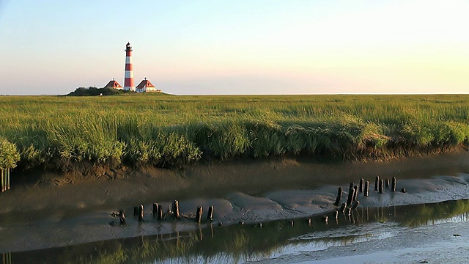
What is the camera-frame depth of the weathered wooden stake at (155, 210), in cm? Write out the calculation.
Edge pixels: (155, 202), (155, 216)
True size across the line of sight ≈ 25.3 cm
Size in pixels = 216 - 202 = 14 px
Focal length ≈ 490 px
Distance = focal length * true size / size in pixels = 490 * 25.3 / 14 = 885.5 cm
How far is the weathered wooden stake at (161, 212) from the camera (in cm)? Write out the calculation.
Edge pixels: (161, 205), (160, 220)
True size across the line of sight ≈ 28.3 cm
Size in pixels = sqrt((161 - 160)^2 + (220 - 205)^2) = 15 px
Distance = focal length * true size / size in pixels = 490 * 28.3 / 15 = 924.5 cm
